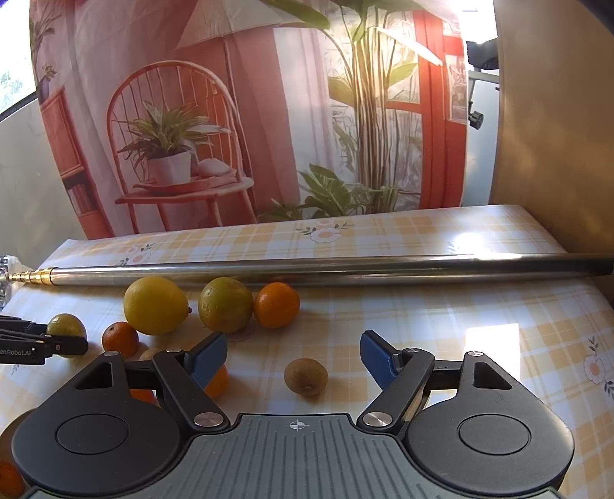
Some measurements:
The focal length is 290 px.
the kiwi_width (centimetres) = 3.0
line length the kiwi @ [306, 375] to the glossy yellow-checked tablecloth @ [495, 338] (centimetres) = 16.0
